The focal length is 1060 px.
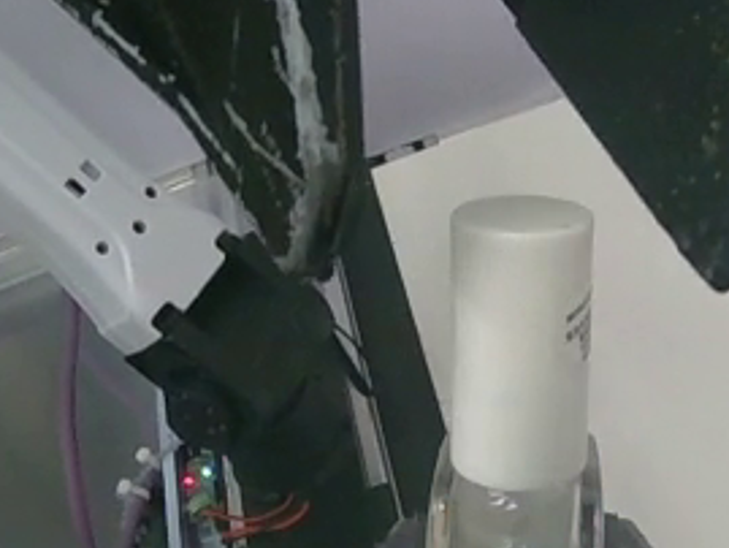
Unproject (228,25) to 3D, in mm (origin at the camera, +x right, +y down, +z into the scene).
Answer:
(-14, -25, 118)

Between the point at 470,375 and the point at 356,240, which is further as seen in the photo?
the point at 356,240

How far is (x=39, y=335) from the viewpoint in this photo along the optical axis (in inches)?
30.14

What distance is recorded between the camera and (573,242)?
0.358ft

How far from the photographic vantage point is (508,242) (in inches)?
4.31

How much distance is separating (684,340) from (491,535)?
1.591 ft

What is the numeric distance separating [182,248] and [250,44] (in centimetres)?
38.0

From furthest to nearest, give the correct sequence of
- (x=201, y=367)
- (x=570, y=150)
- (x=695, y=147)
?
(x=570, y=150), (x=201, y=367), (x=695, y=147)

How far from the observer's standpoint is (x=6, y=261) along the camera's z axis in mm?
828

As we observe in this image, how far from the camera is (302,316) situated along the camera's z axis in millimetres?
511

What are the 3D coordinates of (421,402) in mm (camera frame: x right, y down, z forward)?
(33, 74, 609)

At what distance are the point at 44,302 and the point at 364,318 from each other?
0.25 m

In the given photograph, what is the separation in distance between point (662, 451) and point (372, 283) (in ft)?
0.78

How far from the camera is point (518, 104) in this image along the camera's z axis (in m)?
0.85

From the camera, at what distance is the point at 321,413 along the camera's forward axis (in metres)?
0.56

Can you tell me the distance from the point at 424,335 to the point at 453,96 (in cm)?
26.4

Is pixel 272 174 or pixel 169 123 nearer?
pixel 272 174

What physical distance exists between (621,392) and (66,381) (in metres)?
0.37

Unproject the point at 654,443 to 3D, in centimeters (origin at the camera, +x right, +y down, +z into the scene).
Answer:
(15.1, 8.8, 53.3)

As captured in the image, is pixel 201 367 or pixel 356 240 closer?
pixel 201 367

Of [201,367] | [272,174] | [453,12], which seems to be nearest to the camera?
[272,174]

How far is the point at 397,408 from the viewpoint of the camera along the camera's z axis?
612 mm

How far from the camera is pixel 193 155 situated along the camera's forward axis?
2.760ft
